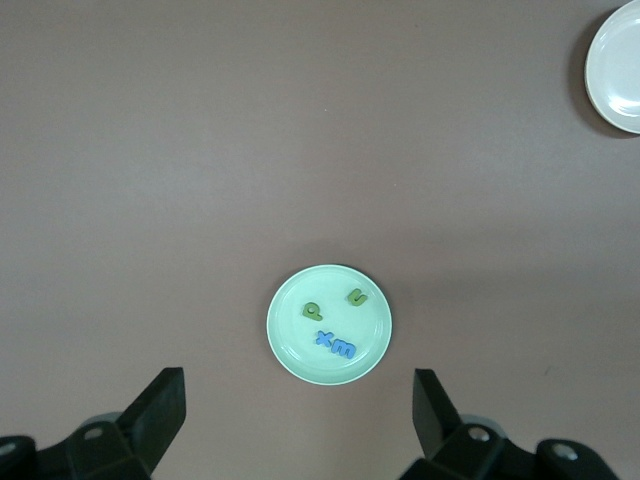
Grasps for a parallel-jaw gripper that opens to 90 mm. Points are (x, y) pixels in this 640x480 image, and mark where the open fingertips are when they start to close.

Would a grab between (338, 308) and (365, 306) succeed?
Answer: No

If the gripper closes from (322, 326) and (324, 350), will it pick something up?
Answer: Yes

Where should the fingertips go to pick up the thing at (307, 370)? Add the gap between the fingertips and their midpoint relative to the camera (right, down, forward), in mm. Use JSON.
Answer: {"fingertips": [[368, 321], [395, 320]], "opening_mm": 44, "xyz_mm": [96, 126, 637]}

